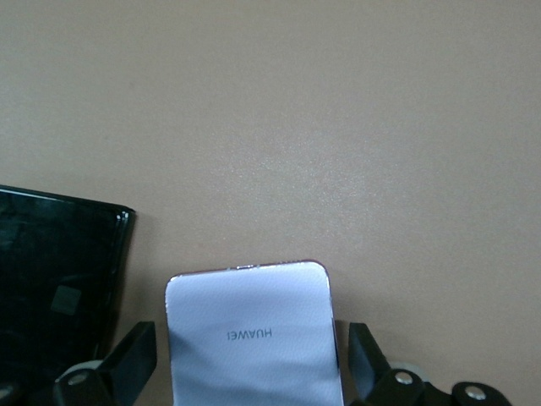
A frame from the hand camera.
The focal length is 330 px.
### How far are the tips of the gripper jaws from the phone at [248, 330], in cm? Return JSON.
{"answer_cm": 2.5}

